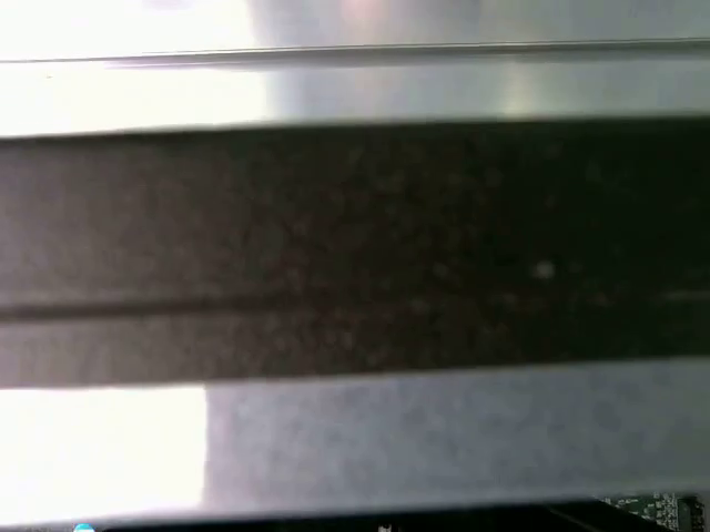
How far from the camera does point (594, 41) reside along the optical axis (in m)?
0.199

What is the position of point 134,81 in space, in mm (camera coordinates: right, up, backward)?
(-100, 88, -199)

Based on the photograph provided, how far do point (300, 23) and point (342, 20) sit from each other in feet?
0.063

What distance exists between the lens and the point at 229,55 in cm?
19.9

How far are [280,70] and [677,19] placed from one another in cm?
18.2

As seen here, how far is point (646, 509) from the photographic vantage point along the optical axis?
0.563 feet

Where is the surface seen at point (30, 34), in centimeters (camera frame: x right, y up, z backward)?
(-14.5, 10.8, -19.6)

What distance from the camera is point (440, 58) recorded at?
0.660ft

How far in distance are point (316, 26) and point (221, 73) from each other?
0.049 metres

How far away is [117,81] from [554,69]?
0.202m

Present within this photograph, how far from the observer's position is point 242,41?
197mm

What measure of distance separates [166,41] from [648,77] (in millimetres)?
221

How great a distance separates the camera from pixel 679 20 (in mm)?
198

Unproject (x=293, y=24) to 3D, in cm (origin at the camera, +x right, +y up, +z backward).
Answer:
(-2.7, 11.3, -19.7)

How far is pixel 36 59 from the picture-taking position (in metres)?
0.197

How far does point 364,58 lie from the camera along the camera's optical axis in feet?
0.658

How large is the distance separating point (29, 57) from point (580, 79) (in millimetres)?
253

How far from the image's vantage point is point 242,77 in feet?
0.657
